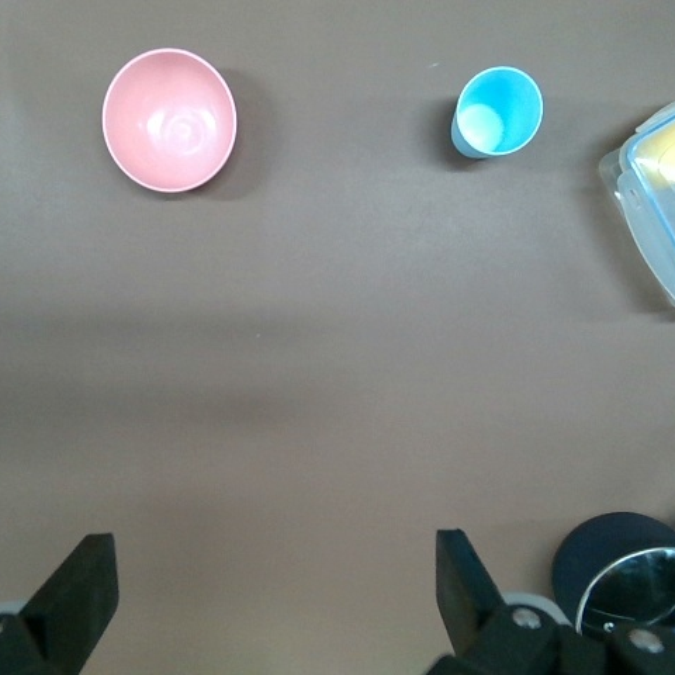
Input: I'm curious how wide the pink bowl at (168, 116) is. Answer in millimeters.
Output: 132mm.
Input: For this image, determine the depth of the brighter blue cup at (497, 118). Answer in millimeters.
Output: 556mm.
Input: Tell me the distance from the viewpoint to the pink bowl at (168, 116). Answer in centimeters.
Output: 56.4cm.
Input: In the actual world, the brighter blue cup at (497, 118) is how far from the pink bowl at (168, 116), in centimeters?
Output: 34.0cm.
